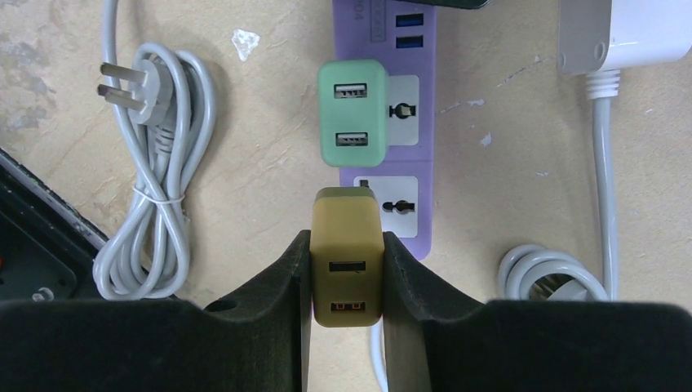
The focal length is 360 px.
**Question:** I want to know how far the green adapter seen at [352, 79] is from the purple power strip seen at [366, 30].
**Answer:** 0.050 meters

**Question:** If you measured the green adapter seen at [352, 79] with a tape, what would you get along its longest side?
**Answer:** 0.040 meters

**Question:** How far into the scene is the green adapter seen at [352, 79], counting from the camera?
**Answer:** 0.132 meters

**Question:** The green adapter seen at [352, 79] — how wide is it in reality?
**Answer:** 0.026 meters

